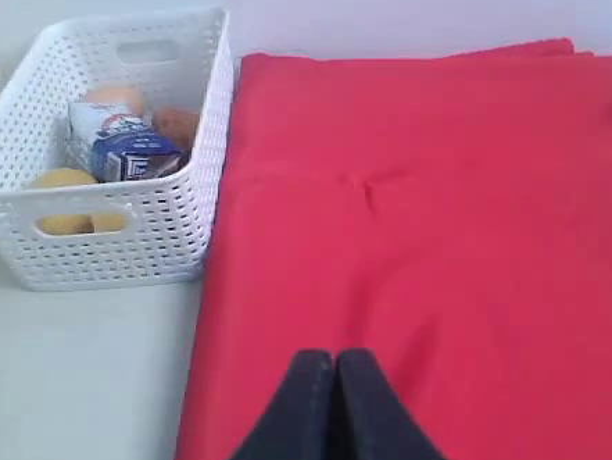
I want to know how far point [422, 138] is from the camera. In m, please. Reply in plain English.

Measured from the camera, point [422, 138] is 0.478 m away.

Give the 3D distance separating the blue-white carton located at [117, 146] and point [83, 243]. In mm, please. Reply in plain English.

The distance separating the blue-white carton located at [117, 146] and point [83, 243] is roughly 74 mm.

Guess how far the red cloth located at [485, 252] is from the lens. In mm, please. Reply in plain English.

Relative to the camera, the red cloth located at [485, 252] sits at a depth of 407 mm.

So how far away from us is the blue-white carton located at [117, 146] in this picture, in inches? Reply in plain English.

In camera coordinates, the blue-white carton located at [117, 146] has a depth of 17.8 in.

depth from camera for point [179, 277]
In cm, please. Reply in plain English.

From the lens, point [179, 277] is about 43.5 cm away.

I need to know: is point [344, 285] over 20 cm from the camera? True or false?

true

